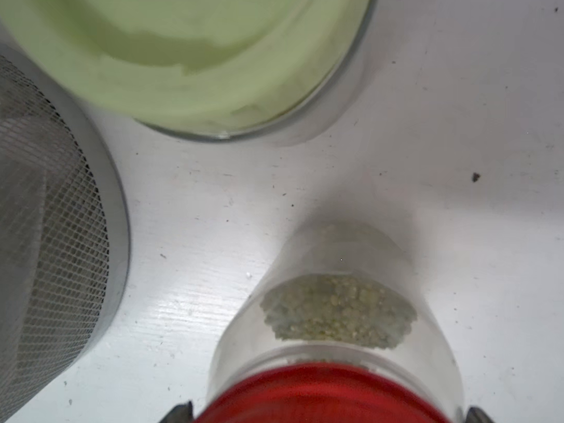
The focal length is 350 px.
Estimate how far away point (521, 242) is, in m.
0.179
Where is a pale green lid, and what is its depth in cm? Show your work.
Position in the image: (191, 21)
Endpoints: (7, 26), (358, 26)
Size in the image = 358 - 7 = 351 px
Physical size ≈ 6.8 cm
Distance from the camera = focal length × physical size / size in the image = 350 × 6.8 / 351 = 6.8 cm
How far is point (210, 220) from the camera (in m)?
0.187
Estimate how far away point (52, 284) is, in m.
0.144
